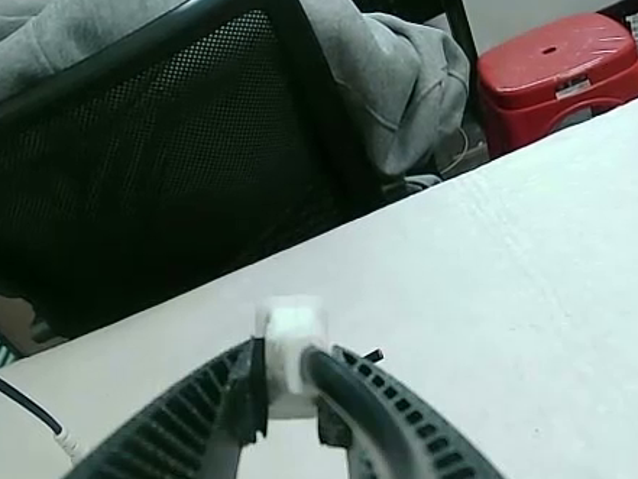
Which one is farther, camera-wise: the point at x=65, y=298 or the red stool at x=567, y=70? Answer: the red stool at x=567, y=70
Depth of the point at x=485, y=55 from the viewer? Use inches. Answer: 41.0 inches
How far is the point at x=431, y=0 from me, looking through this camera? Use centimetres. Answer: 126.5 centimetres
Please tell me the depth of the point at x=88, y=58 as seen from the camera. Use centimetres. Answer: 48.4 centimetres
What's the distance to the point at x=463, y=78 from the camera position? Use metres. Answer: 0.663 metres
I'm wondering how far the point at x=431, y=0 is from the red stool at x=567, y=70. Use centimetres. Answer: 45.3 centimetres
